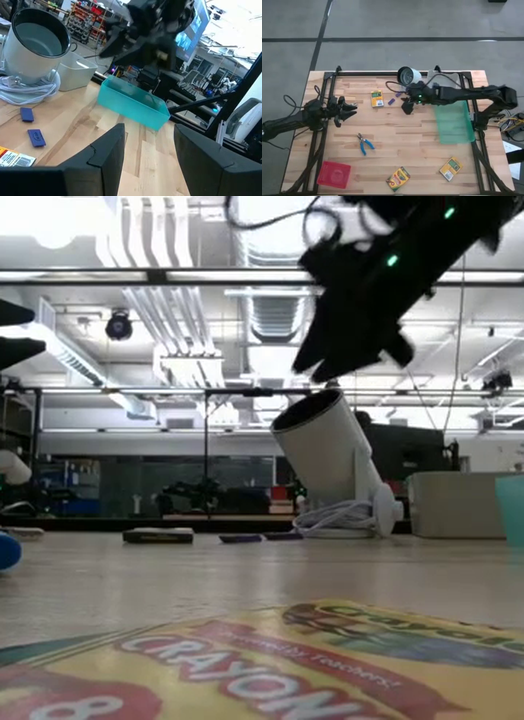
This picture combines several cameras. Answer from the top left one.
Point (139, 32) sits 33 cm from the camera.
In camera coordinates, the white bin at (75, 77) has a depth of 56 cm.
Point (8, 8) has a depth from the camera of 303 cm.
